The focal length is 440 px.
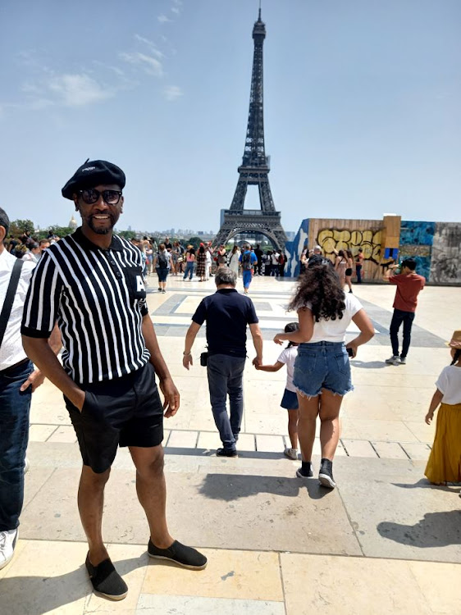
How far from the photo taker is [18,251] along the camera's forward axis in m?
9.39

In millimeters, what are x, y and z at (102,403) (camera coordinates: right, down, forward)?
(-532, 398, 1841)

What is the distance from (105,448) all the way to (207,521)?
94cm

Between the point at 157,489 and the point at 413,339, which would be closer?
the point at 157,489

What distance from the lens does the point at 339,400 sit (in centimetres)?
304

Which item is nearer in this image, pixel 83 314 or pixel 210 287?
pixel 83 314

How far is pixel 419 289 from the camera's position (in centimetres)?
643

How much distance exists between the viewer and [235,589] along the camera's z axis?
197cm

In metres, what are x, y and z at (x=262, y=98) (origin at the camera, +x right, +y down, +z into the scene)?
(4.38, -28.97, 61.28)

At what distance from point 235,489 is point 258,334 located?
1335 mm

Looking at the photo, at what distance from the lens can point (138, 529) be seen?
7.82 ft

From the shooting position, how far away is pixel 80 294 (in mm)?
1801

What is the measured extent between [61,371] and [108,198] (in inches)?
30.4

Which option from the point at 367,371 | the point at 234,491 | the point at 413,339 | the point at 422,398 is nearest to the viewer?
the point at 234,491

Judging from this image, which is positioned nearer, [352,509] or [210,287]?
[352,509]

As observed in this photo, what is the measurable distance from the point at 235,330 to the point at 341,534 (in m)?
1.69

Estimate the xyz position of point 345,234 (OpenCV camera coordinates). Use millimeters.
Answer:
(4828, -3075, 18500)

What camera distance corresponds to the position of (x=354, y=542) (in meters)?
2.31

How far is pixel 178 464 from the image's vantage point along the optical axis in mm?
3191

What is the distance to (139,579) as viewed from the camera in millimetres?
2031

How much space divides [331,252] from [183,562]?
1704 centimetres

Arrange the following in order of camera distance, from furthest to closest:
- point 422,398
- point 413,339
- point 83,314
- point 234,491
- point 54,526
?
1. point 413,339
2. point 422,398
3. point 234,491
4. point 54,526
5. point 83,314

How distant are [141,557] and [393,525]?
1394mm
